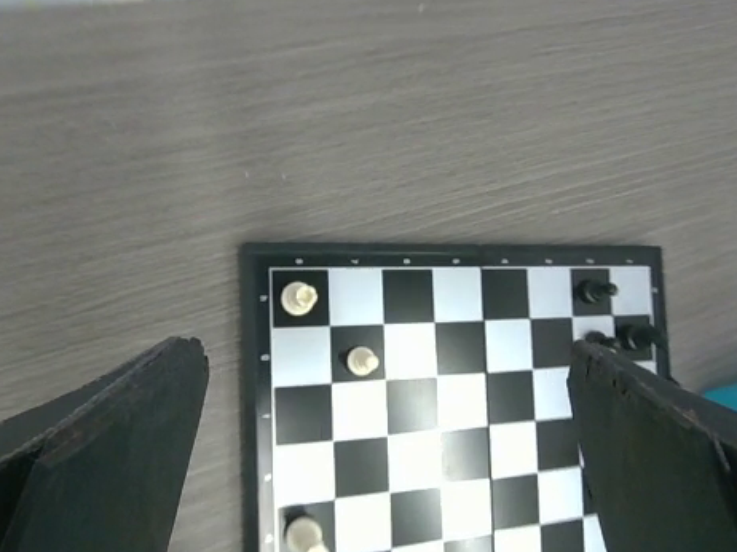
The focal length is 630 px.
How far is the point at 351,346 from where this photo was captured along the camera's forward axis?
1.159 ft

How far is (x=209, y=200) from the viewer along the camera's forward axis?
0.354 m

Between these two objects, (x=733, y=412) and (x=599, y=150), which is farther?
(x=599, y=150)

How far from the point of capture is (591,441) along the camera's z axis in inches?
5.15

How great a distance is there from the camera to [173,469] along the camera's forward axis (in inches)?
5.07

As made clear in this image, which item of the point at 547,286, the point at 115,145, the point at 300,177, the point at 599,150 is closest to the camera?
the point at 115,145

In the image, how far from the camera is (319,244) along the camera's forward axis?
0.356 meters

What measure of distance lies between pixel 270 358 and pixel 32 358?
118 mm

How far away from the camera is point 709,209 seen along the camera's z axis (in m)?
0.458

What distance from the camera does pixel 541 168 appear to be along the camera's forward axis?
1.372ft

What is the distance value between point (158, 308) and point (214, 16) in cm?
16.9

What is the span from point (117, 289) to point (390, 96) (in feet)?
0.643

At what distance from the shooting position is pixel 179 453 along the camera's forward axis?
0.433ft

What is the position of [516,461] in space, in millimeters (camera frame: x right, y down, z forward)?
(90, 113, 376)

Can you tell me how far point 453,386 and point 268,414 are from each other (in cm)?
10.9

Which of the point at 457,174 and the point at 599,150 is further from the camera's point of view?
the point at 599,150

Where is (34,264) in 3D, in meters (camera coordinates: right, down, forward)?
(-0.170, -0.006, 0.326)

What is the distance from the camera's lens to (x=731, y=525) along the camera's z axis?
0.077 meters

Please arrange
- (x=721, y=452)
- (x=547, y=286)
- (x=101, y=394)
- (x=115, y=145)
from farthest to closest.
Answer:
(x=547, y=286), (x=115, y=145), (x=101, y=394), (x=721, y=452)

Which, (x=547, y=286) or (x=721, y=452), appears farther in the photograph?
(x=547, y=286)

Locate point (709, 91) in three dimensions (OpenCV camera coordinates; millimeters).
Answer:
(264, -143, 469)

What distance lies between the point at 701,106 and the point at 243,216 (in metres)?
0.356

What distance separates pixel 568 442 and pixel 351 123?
0.787ft
